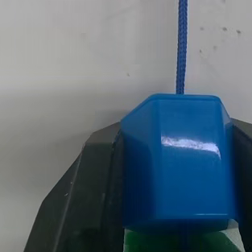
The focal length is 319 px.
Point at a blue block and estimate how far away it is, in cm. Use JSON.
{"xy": [179, 160], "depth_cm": 7.6}
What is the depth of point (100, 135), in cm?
8.0
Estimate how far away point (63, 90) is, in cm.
10.3
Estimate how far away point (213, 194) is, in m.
0.074
